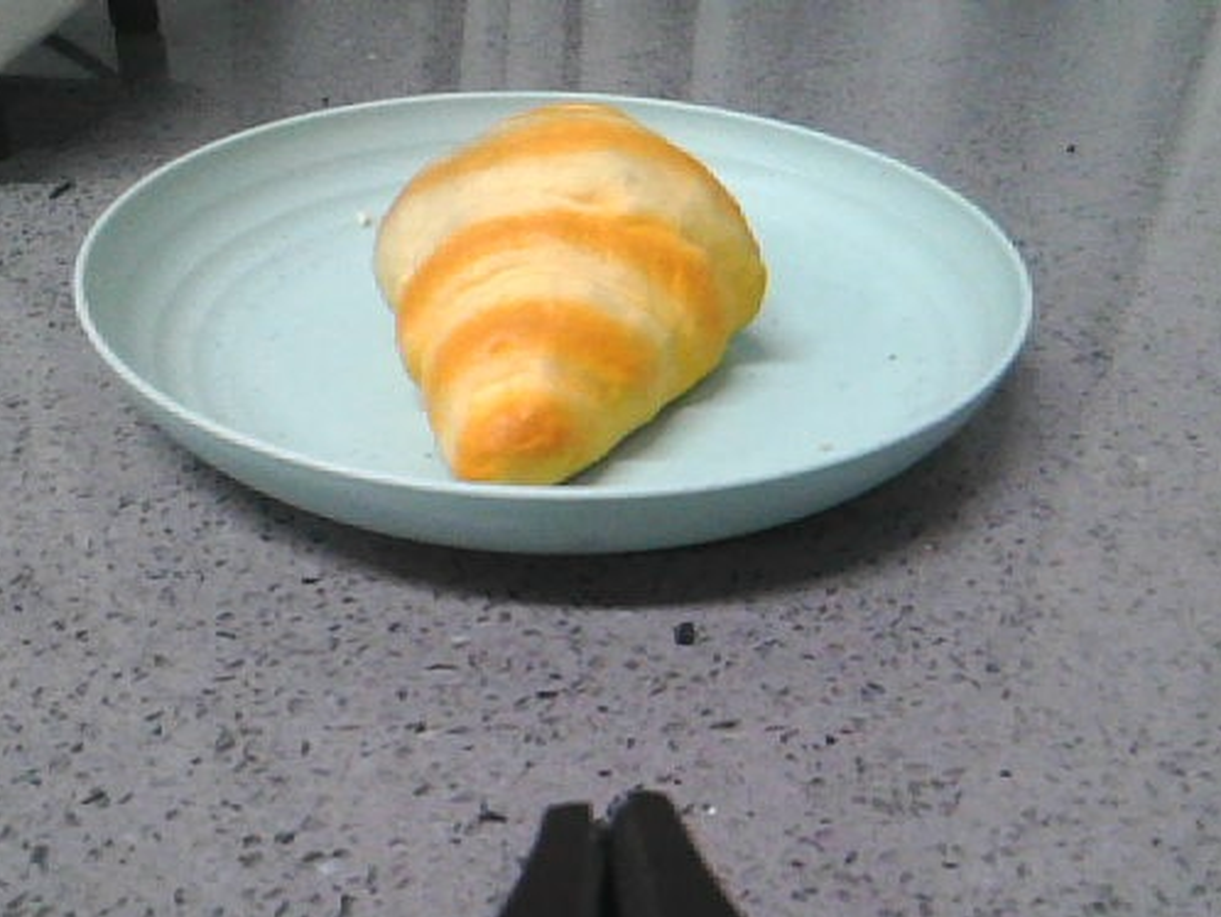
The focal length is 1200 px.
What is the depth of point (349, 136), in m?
0.32
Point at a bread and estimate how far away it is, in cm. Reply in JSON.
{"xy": [562, 283], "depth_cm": 22.6}
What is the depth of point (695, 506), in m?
0.19
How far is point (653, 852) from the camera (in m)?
0.10
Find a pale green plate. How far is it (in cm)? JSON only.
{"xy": [878, 319], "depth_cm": 28.6}
